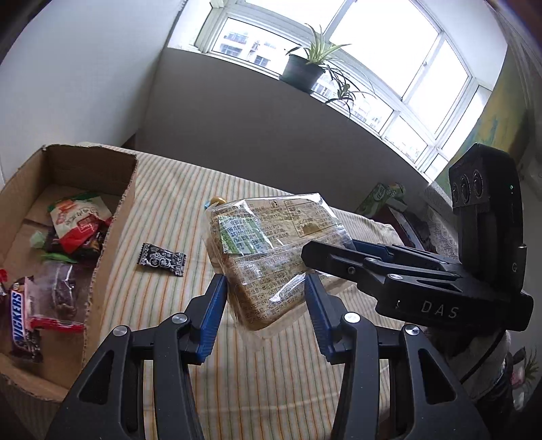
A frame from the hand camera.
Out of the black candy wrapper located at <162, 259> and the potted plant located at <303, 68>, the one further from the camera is the potted plant.
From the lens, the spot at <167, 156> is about 72 centimeters away.
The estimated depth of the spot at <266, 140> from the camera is 75 centimeters.
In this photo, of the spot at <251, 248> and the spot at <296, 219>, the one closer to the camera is the spot at <251, 248>.
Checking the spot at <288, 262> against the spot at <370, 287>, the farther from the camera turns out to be the spot at <288, 262>.
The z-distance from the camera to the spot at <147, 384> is 11 centimeters.
